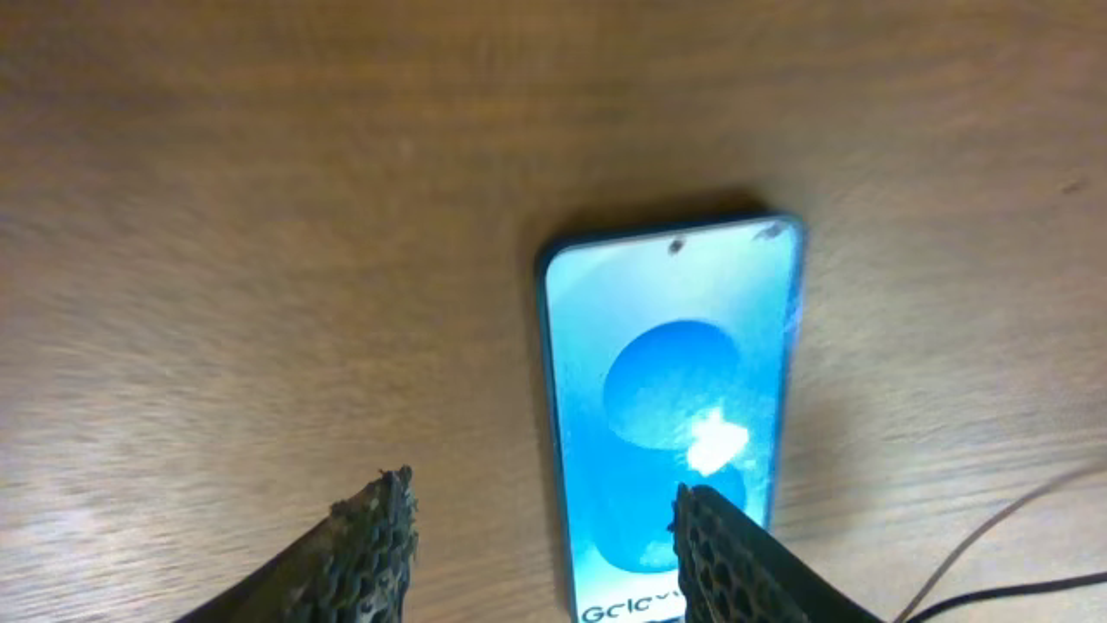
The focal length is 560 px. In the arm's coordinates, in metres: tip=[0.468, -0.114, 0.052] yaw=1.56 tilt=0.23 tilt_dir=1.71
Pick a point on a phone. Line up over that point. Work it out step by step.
Phone: at (666, 301)
Going straight down, the gripper lands at: (498, 343)
Offset right in the picture ≈ 0.043 m
Offset up in the picture ≈ 0.012 m
Picture right, in the arm's axes = (cos(yaw), sin(yaw)) = (cos(1.56), sin(1.56)) = (0.011, 1.000)
Picture up, in the arm's axes = (-sin(yaw), cos(yaw)) = (-1.000, 0.011)
Move = offset right × picture right + offset up × picture up = 0.043 × (0.011, 1.000) + 0.012 × (-1.000, 0.011) = (-0.012, 0.043) m
Goal = tip + move = (0.468, -0.114) + (-0.012, 0.043) = (0.456, -0.071) m
Length of the move = √((-0.012)² + 0.043²) = 0.045 m
Lined up already (within 0.02 m)? 0.045 ≥ 0.02, so no
